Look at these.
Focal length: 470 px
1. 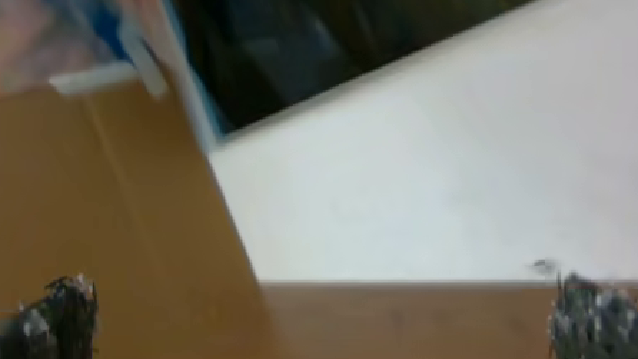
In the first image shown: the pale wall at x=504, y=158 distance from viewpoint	25.7 in
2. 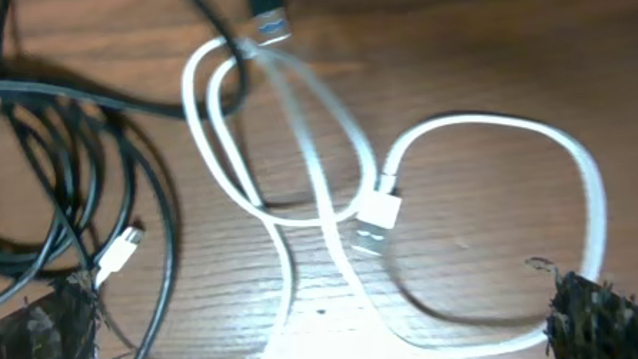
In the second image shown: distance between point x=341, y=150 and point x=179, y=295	4.1 in
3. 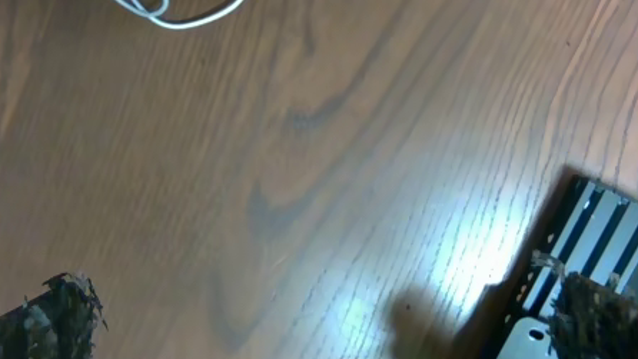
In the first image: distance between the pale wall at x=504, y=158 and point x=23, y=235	34.7 in
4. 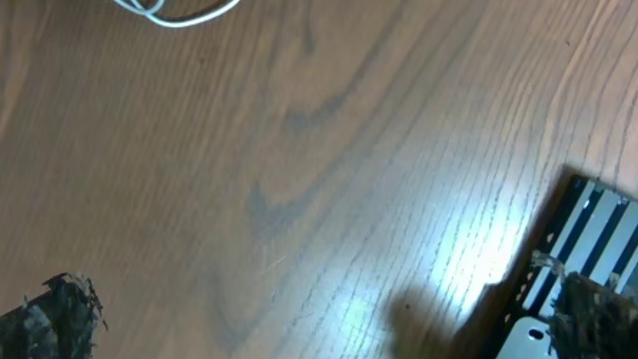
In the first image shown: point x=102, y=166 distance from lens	39.6 in
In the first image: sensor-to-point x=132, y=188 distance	40.9 in
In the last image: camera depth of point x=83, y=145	13.1 in
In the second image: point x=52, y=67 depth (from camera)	8.8 in
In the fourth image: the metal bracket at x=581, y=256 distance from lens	13.2 in
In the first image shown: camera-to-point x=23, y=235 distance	35.3 in
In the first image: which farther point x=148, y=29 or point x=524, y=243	Point x=148, y=29
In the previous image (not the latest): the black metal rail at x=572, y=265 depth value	12.7 in
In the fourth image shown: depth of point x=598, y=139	13.3 in
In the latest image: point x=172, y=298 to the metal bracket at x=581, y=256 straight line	11.8 in
